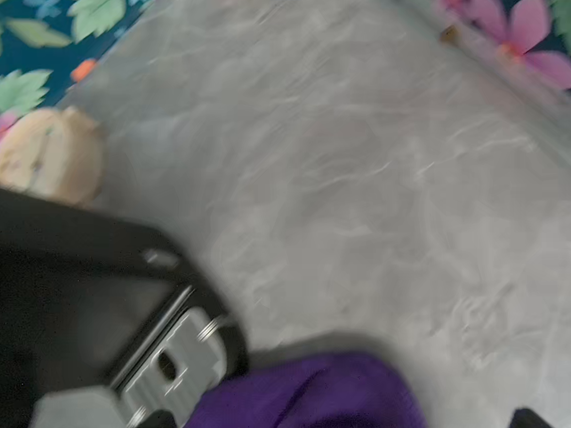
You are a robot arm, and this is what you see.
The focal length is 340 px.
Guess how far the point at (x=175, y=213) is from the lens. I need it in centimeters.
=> 38.3
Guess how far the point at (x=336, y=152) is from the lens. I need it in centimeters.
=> 31.3
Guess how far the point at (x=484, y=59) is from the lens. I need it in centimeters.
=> 27.9
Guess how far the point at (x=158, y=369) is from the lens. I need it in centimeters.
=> 29.7
